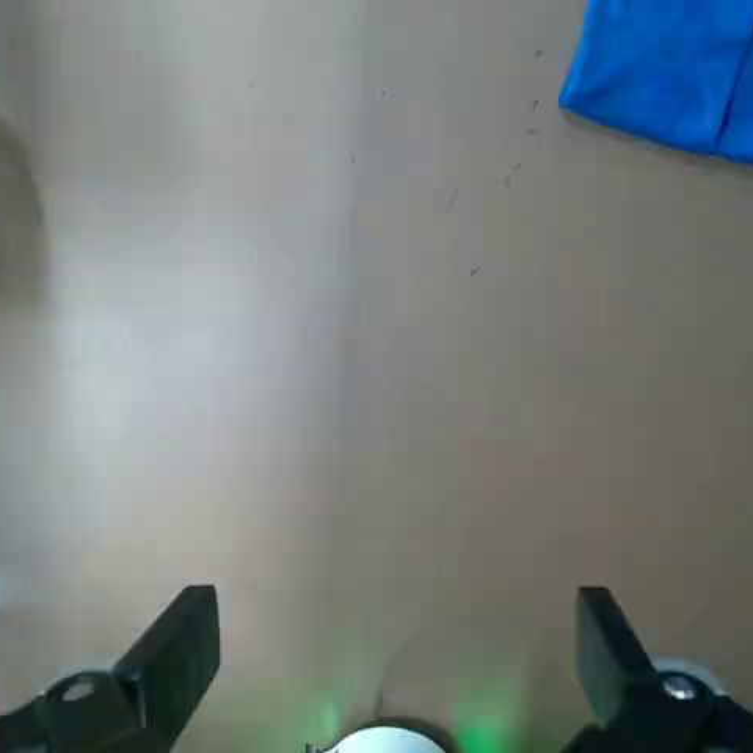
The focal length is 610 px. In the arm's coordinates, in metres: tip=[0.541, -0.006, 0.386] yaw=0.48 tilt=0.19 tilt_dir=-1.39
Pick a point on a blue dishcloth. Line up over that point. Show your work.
Blue dishcloth: pixel (706, 77)
Going straight down, the gripper lands at: (451, 312)
Error right in the picture: about 0.187 m
Error up in the picture: about 0.178 m
Picture right, in the arm's axes = (cos(yaw), sin(yaw)) = (cos(0.48), sin(0.48)) = (0.887, 0.462)
Picture up, in the arm's axes = (-sin(yaw), cos(yaw)) = (-0.462, 0.887)
Move = error right * picture right + error up * picture up = 0.187 * (0.887, 0.462) + 0.178 * (-0.462, 0.887) = (0.084, 0.244) m
Target = tip + move = (0.541, -0.006) + (0.084, 0.244) = (0.625, 0.238) m
Length of the move = sqrt(0.084^2 + 0.244^2) = 0.258 m
Lined up before moving (within 0.02 m)? 0.258 >= 0.02, so no
